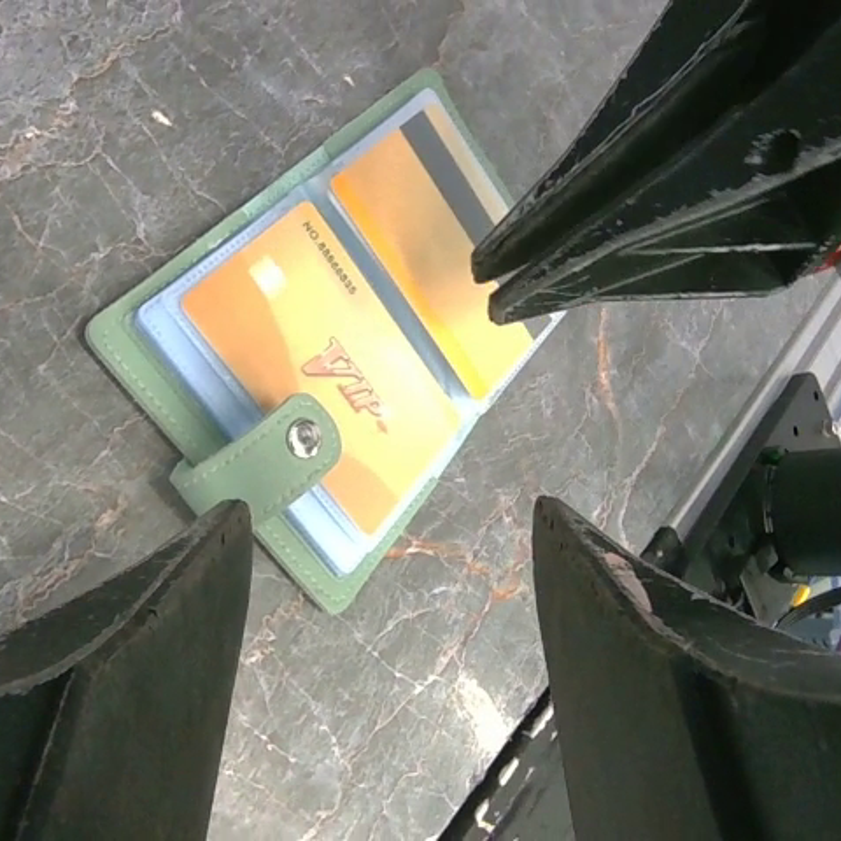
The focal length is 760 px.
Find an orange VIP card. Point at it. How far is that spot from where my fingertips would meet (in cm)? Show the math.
Where the fingertips would meet: pixel (389, 518), depth ≈ 14.9 cm
Orange VIP card: pixel (286, 310), depth ≈ 21.1 cm
Ahead = object depth - fingertip depth = 21.1 - 14.9 = 6.2 cm
Right of the fingertips ≈ -2.9 cm
Down from the fingertips ≈ -5.0 cm
Distance = √(ahead² + right² + down²) = √(6.2² + (-2.9)² + (-5.0)²) = 8.5 cm
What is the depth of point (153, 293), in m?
0.193
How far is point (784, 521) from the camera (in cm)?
35.9
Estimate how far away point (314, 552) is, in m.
0.212
